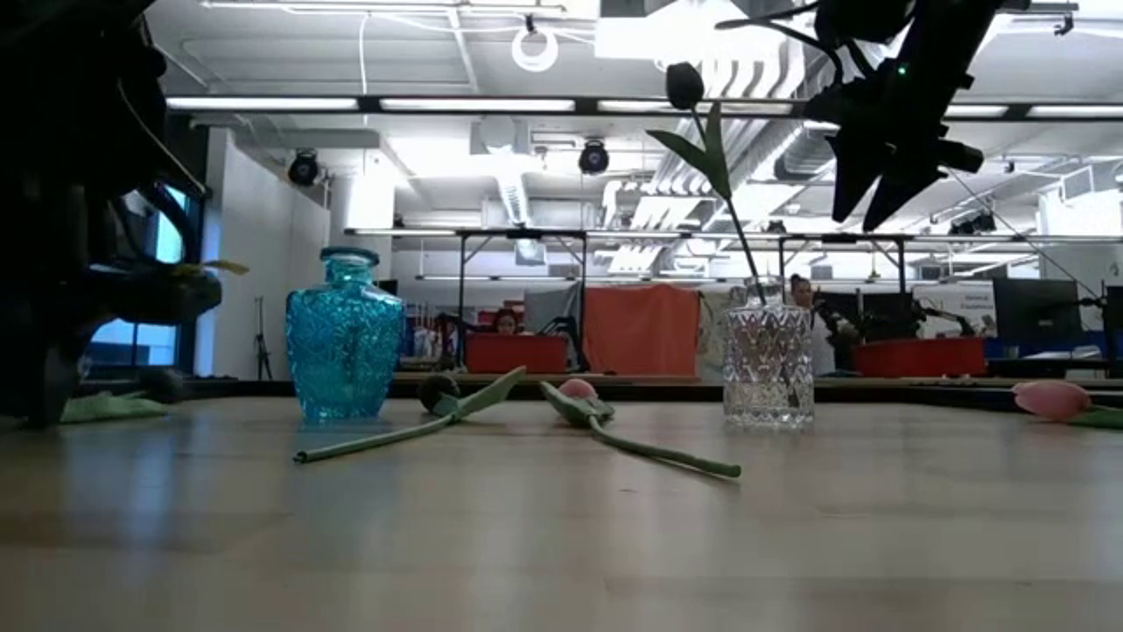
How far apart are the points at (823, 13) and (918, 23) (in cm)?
8.0
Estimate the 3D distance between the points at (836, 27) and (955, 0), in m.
0.09
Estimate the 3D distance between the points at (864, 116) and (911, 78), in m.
0.07
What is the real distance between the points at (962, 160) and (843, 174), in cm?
10.5
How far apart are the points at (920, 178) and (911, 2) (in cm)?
15.2
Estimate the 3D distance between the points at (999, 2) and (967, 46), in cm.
3.9
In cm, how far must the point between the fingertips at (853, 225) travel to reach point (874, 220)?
2.1
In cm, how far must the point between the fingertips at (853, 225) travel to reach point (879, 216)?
2.5
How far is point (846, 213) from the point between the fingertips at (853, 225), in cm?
2.9
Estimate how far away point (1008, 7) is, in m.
0.47
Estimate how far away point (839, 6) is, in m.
0.52
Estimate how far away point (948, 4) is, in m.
0.47
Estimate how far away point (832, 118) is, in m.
0.48
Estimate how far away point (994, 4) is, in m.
0.46
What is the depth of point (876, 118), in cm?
47.1
